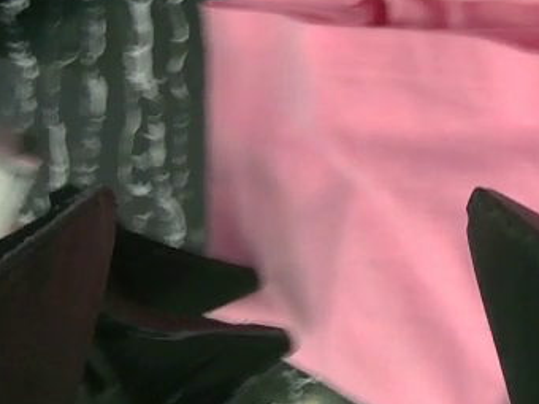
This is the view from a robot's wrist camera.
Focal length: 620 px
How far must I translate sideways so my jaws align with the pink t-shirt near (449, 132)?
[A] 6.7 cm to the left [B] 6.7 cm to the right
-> B
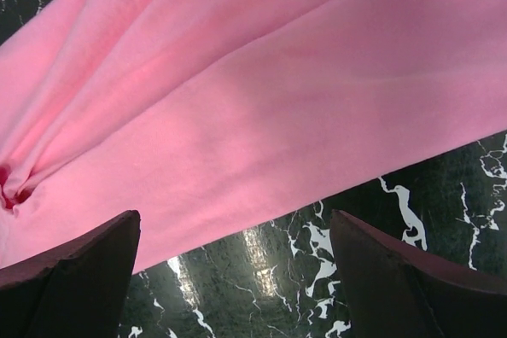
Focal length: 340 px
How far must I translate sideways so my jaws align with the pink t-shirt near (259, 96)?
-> 1.6 cm to the right
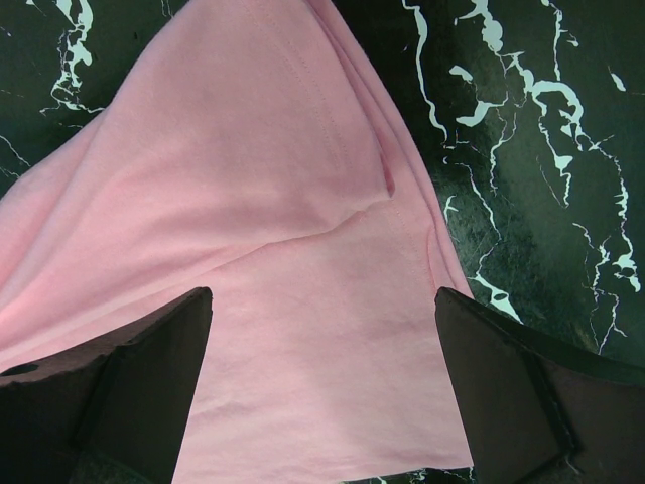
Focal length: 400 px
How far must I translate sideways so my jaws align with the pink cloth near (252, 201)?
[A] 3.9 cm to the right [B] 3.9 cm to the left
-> B
